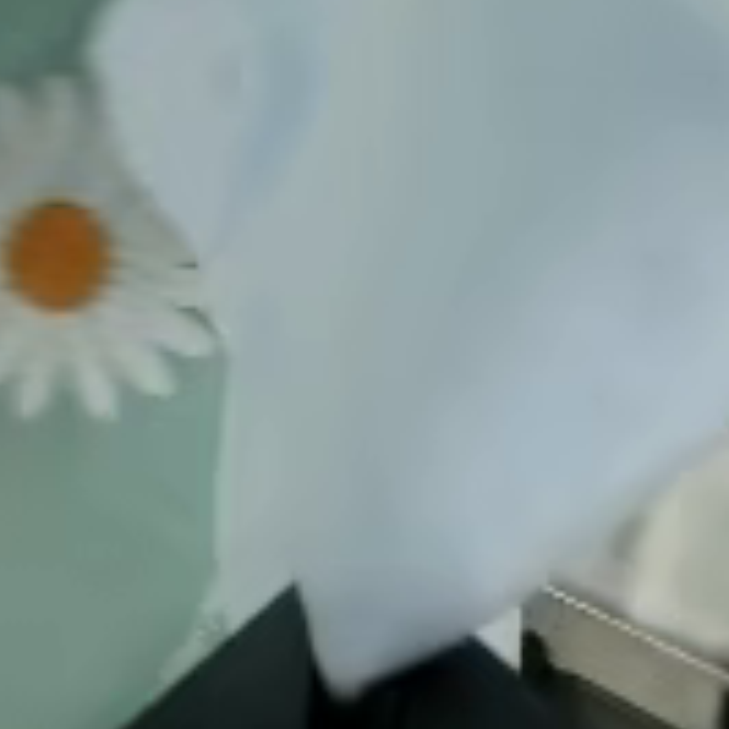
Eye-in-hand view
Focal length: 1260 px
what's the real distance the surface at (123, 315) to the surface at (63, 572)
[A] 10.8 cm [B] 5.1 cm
[A]
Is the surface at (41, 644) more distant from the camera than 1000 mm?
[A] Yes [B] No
[B]
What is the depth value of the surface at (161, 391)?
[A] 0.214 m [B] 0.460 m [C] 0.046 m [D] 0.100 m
[B]
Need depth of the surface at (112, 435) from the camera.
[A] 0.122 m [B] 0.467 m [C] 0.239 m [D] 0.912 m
[B]
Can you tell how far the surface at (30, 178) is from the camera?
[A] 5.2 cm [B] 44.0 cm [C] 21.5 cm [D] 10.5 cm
[B]
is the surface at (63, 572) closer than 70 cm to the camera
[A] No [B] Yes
[B]
